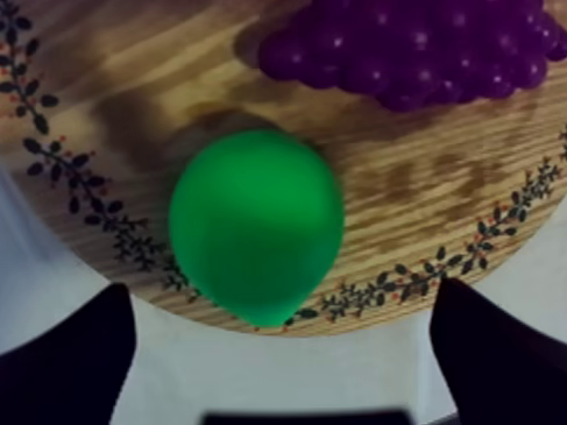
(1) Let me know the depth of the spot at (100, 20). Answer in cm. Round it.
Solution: 16
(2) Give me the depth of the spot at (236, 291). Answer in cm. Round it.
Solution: 16
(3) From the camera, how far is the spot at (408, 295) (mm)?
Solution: 238
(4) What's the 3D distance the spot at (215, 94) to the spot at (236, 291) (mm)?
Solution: 83
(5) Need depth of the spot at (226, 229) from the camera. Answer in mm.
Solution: 153
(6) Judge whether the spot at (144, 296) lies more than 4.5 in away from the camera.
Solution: Yes
